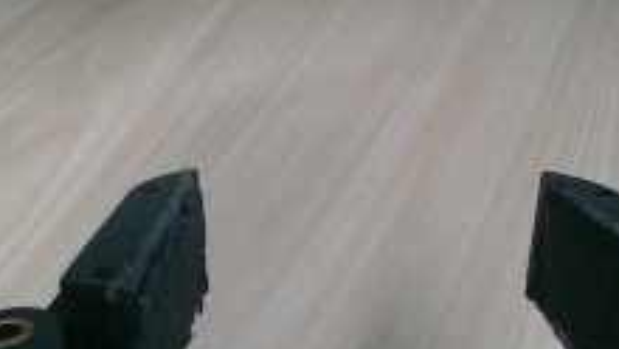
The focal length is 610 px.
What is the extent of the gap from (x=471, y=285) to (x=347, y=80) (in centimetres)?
8.4

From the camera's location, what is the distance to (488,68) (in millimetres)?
220

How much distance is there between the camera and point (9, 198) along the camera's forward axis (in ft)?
0.615

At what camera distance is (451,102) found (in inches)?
8.31

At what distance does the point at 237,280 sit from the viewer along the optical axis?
0.174 meters

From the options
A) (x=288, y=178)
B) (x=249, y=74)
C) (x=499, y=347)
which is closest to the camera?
(x=499, y=347)

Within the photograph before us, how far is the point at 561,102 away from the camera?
0.212m

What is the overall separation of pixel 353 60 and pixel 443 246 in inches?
3.08

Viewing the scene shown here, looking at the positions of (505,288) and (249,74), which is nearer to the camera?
(505,288)

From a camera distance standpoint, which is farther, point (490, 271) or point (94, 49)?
point (94, 49)

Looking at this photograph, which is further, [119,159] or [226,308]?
[119,159]

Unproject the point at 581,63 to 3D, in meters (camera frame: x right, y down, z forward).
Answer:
(0.099, -0.041, 0.222)

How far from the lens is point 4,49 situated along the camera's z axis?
222mm

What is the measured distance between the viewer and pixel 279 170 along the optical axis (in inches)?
7.66

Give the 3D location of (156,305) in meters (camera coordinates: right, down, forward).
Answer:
(-0.019, 0.016, 0.075)

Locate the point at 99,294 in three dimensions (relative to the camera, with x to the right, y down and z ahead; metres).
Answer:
(-0.023, 0.013, 0.068)

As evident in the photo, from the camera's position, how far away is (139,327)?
70 millimetres

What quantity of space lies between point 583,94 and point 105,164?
6.49 inches

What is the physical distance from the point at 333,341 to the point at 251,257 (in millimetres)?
34

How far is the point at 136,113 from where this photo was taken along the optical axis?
0.206 m

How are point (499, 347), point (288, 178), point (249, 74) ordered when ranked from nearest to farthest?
point (499, 347) → point (288, 178) → point (249, 74)

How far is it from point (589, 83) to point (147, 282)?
19.3 cm
